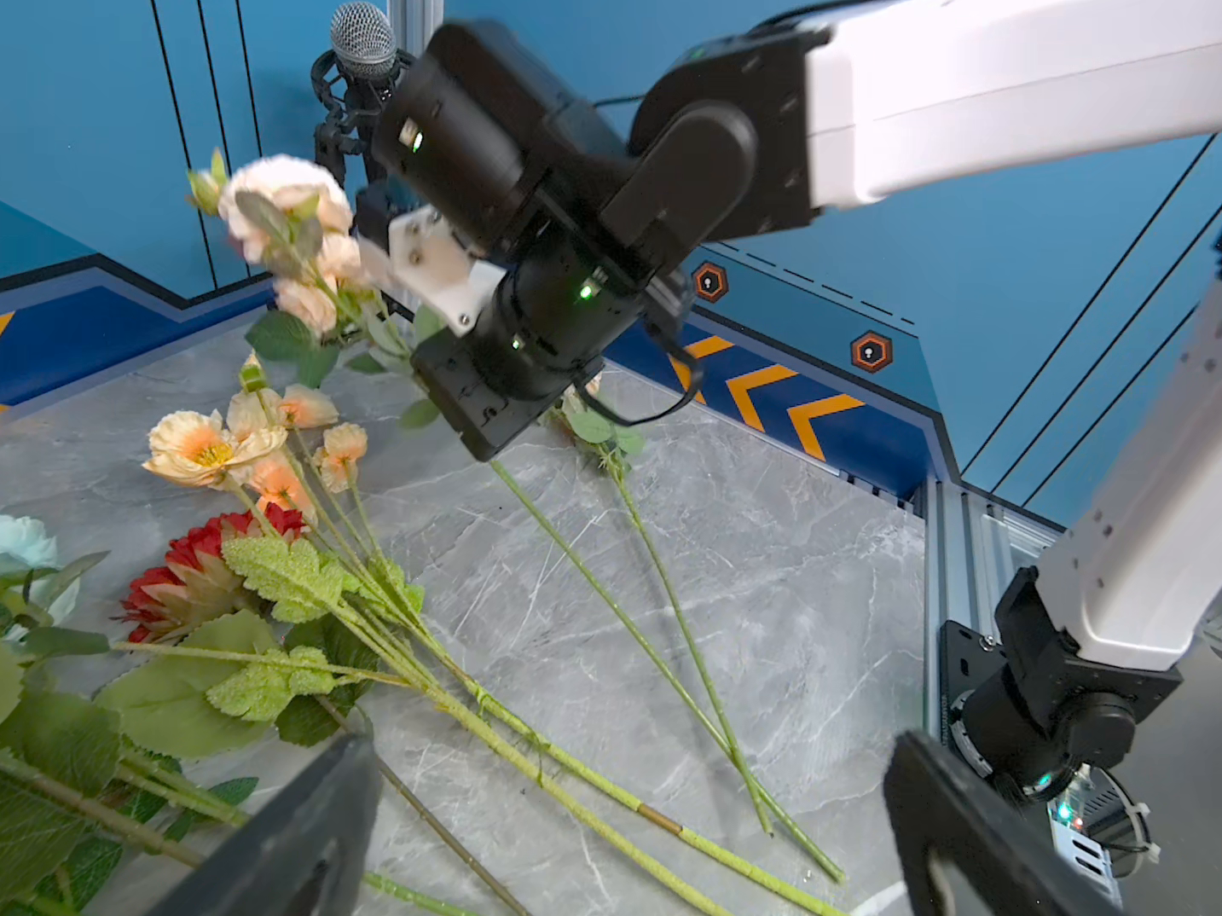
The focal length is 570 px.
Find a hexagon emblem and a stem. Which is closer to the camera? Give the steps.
Hexagon emblem: at (873, 349), depth: about 62.8 cm
Stem: at (754, 790), depth: about 35.5 cm
Compare the depths: 35.5 < 62.8
Answer: stem
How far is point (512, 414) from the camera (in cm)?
30.6
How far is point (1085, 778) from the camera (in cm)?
41.0
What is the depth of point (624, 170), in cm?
21.3
